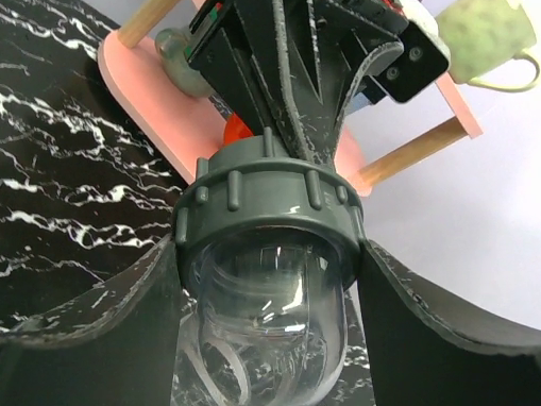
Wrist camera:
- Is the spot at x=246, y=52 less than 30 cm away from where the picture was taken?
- yes
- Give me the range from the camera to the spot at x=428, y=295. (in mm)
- 92 mm
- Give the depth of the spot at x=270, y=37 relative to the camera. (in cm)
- 15.0 cm
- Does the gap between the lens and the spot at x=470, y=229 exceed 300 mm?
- yes
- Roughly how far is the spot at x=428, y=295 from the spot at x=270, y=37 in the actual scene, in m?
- 0.105 m
